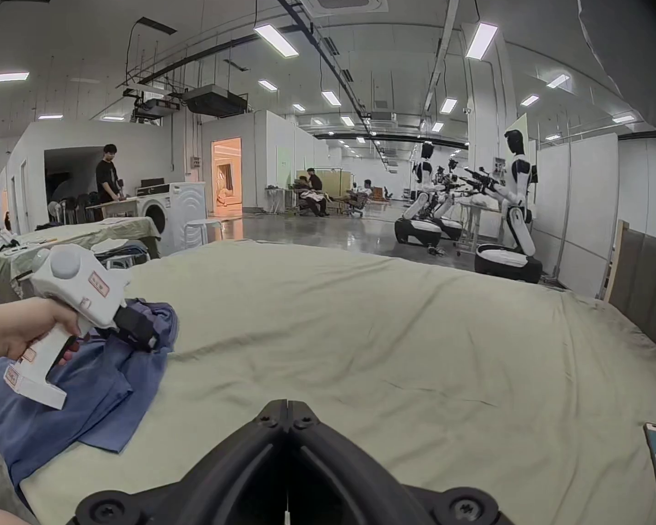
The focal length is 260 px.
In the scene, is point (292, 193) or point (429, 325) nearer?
point (429, 325)

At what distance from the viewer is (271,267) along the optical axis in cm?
82.6

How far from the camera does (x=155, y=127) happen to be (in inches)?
239.03

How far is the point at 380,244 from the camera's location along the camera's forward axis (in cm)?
407.2

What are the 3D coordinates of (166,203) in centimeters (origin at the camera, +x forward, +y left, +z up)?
(229.2, 162.5, 65.9)

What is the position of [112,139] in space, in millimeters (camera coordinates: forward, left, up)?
(4805, 5450, 3535)

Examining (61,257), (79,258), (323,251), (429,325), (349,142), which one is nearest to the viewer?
(61,257)

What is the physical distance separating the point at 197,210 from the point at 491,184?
3.046 meters

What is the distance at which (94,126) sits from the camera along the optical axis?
423.8 cm

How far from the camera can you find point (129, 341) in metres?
0.293

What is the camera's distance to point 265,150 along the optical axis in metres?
6.996

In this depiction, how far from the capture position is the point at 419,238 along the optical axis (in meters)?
3.819

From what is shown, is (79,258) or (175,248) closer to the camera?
(79,258)

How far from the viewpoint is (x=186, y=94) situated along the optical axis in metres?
5.380

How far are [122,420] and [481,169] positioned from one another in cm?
276.2

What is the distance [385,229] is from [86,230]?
520.8cm

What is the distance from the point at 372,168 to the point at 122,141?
23.769ft

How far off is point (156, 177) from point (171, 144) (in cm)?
124.5

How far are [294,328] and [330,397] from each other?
0.183 meters

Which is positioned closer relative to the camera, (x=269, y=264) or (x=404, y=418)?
(x=404, y=418)

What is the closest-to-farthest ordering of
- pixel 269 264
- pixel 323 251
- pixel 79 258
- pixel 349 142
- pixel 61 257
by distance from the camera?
pixel 61 257 < pixel 79 258 < pixel 269 264 < pixel 323 251 < pixel 349 142

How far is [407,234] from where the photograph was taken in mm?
3897

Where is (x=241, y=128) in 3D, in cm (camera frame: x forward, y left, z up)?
(698.5, 244.1, 411.0)
